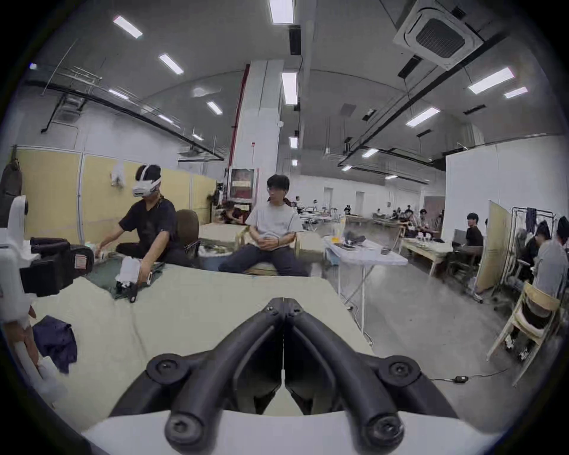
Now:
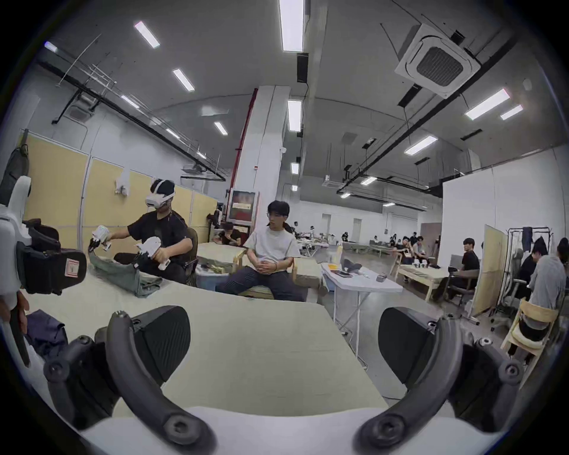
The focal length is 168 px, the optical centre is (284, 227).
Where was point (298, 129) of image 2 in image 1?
[294, 102]
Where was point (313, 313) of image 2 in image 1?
[318, 288]
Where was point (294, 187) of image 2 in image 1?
[294, 162]
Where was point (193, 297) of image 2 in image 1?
[198, 279]
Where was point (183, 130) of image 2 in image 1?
[176, 114]
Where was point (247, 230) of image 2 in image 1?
[248, 208]
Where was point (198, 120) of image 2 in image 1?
[190, 102]
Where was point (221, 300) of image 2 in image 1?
[225, 280]
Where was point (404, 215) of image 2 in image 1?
[406, 188]
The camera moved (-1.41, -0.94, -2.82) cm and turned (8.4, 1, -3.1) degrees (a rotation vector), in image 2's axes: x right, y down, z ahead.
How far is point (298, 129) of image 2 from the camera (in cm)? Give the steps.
Match in image 1: (294, 102)
Lens distortion: too large to triangulate
Depth ≈ 373.8 cm
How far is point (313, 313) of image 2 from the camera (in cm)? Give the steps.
Match in image 1: (318, 288)
Lens distortion: too large to triangulate
Depth ≈ 90.5 cm
